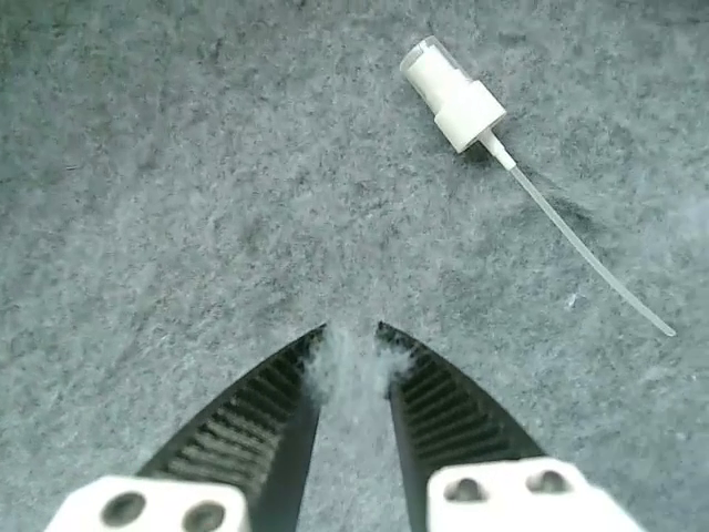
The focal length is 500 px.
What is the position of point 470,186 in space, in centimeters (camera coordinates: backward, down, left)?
(-20.4, -3.2, -4.7)

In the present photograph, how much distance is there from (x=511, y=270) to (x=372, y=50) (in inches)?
4.18

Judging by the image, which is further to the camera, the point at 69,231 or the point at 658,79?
the point at 69,231

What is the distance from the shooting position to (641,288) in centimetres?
20.2

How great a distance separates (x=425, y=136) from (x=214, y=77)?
0.09 meters

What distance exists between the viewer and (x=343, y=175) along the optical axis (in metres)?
0.21

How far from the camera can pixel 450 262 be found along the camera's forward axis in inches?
8.15

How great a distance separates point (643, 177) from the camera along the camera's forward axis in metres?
0.20

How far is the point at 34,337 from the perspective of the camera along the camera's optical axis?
0.22 metres

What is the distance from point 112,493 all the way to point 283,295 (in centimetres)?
14.1

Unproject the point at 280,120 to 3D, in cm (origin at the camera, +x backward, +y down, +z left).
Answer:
(-20.8, -6.0, 3.1)

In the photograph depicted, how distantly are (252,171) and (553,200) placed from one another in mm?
124

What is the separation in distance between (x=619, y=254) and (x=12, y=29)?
0.896ft

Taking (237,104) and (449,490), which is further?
(237,104)

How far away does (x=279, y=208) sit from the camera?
0.21 metres

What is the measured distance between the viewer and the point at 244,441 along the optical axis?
0.09 metres

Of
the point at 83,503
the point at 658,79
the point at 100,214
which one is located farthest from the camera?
the point at 100,214

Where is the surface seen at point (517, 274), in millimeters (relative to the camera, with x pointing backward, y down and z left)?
(-205, 4, -67)

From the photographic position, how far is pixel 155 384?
0.724 ft

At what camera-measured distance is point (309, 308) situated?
213mm

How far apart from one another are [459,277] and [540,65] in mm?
90

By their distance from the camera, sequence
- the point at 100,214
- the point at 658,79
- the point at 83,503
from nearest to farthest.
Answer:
the point at 83,503 → the point at 658,79 → the point at 100,214

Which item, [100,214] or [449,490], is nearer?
[449,490]
